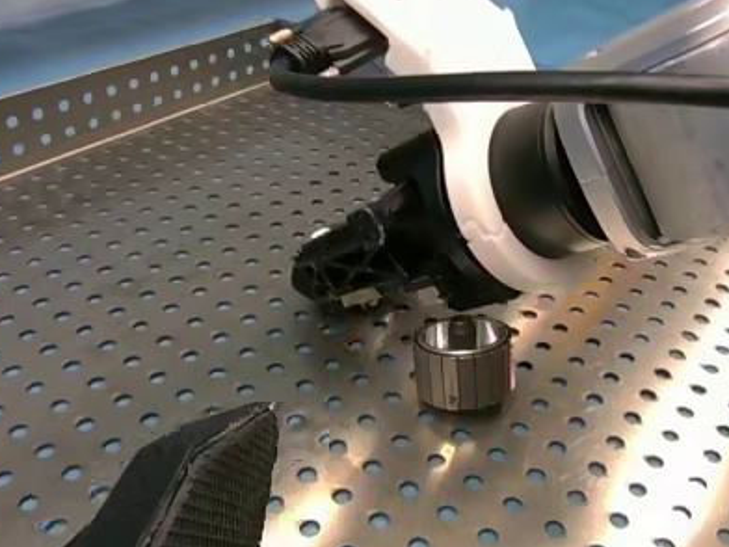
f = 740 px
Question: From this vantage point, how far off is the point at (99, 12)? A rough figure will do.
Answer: 0.60 meters

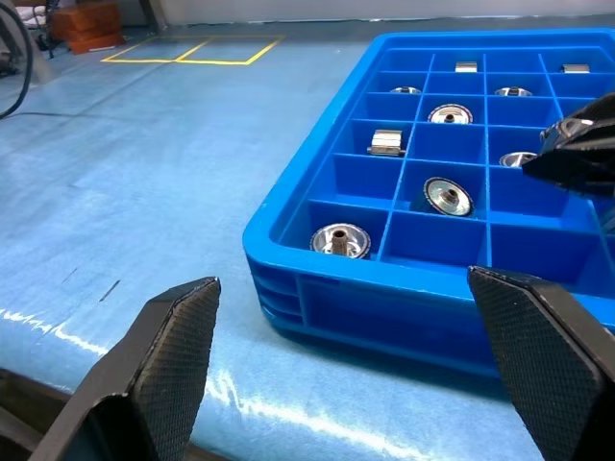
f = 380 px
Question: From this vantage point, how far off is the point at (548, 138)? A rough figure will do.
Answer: 0.16 meters

